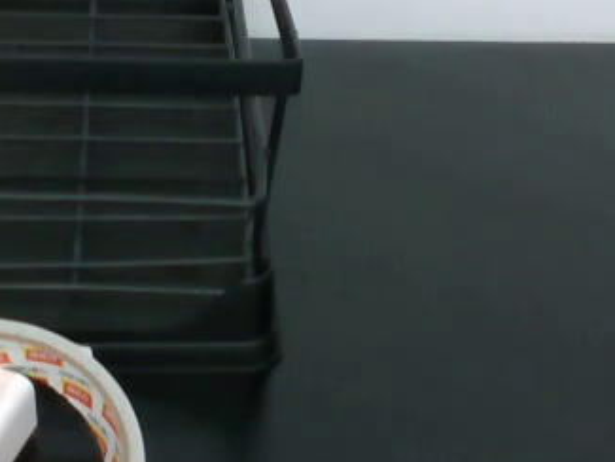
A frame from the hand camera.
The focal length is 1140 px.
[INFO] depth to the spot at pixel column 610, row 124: 63.9 centimetres
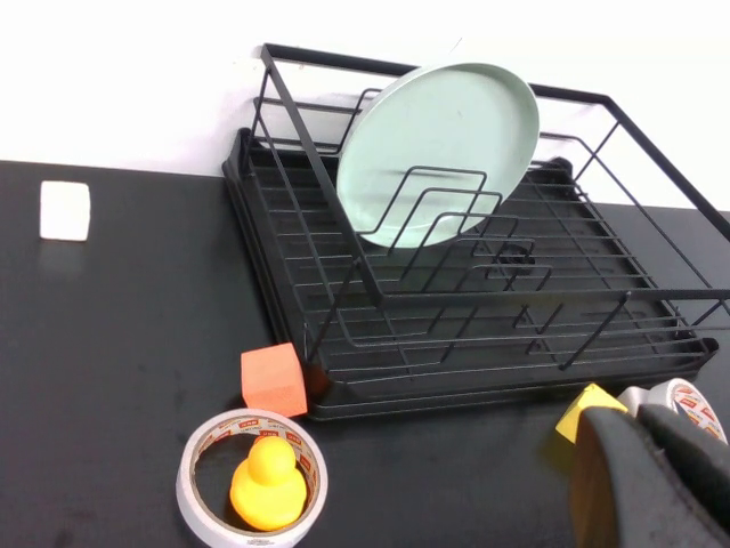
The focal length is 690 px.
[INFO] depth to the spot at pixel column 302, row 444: 47.2 centimetres
